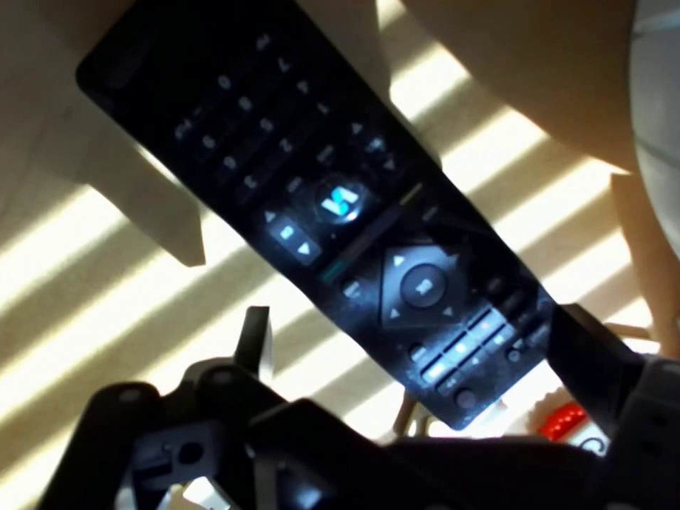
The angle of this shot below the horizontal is 70°.
